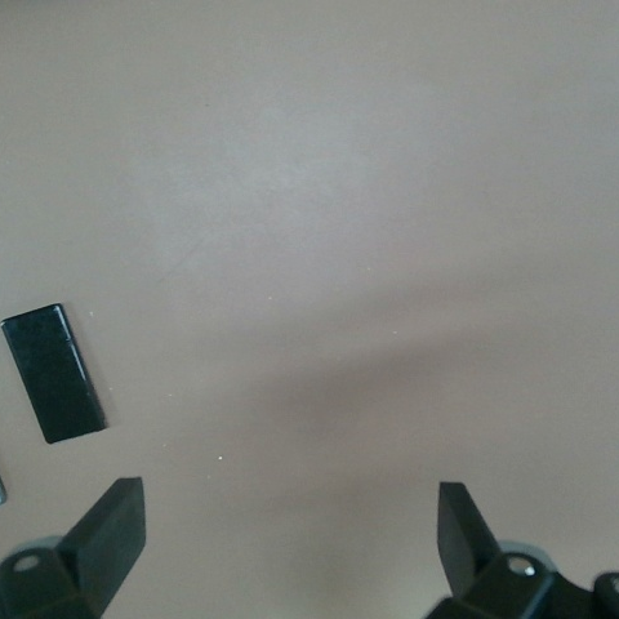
depth of the phone located at (40,338)
A. 113.7 centimeters B. 29.3 centimeters C. 223.9 centimeters D. 57.8 centimeters
-> D.
Check whether the width of the phone located at (40,338) is under 10 centimeters.
A. Yes B. No
-> A.
Along its longest axis, how long is the phone located at (40,338)?
A. 22.1 centimeters B. 31.3 centimeters C. 15.7 centimeters
-> C.
